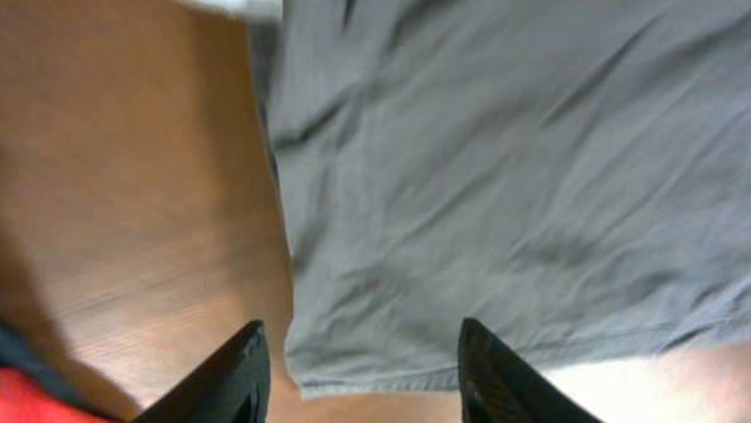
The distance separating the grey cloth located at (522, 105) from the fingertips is 17 centimetres.
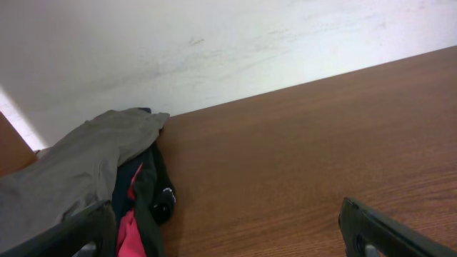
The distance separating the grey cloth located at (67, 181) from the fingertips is 32 centimetres.
